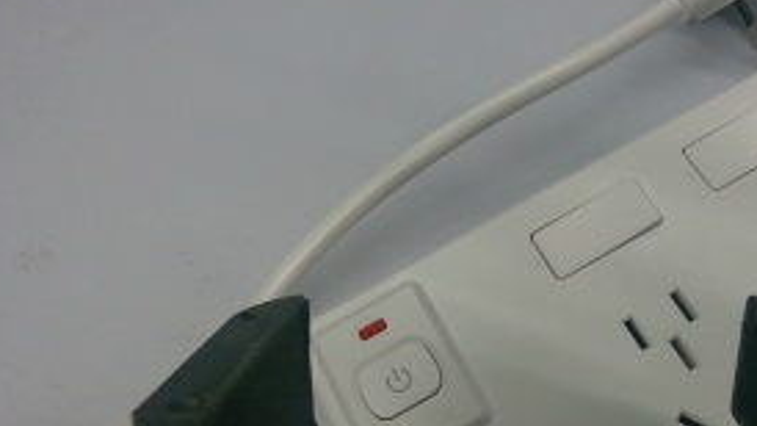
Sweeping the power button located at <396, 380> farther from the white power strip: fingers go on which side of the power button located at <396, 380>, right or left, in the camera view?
Right
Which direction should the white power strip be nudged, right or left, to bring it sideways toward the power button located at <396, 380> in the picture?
Left
